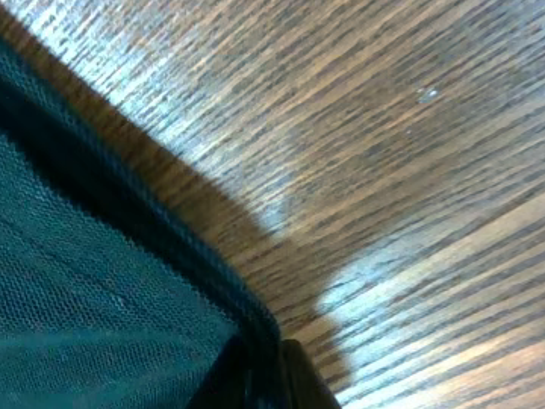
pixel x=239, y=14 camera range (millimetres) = 69
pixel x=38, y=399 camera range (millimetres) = 121
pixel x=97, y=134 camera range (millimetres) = 82
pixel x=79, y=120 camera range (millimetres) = 81
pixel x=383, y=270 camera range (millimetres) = 93
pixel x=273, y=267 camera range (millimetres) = 94
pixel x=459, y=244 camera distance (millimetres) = 88
